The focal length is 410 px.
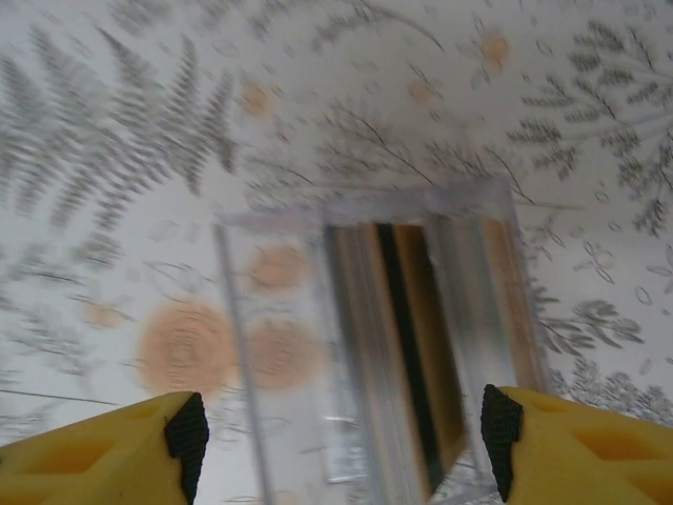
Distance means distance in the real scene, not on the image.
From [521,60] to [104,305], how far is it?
0.23 m

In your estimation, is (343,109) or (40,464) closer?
(40,464)

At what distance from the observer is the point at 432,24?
0.650ft

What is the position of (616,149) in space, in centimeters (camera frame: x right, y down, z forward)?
(13.1, -4.8, 19.3)

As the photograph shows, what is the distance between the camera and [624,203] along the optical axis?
0.625 feet

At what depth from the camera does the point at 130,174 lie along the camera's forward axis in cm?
19.2

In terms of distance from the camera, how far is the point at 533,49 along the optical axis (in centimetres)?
19.7

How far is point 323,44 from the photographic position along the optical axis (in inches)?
7.77

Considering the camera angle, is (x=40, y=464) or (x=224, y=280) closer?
(x=40, y=464)

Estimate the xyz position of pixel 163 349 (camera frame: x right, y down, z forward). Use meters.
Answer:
(-0.080, 0.044, 0.185)

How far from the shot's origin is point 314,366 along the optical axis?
0.18 m

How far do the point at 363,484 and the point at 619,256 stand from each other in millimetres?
156

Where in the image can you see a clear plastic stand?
(276, 347)

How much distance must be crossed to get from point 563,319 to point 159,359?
0.605 feet

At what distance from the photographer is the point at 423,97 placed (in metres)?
0.20

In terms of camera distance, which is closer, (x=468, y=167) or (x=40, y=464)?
(x=40, y=464)

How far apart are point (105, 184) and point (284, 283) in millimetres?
97

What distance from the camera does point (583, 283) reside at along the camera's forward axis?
0.19m
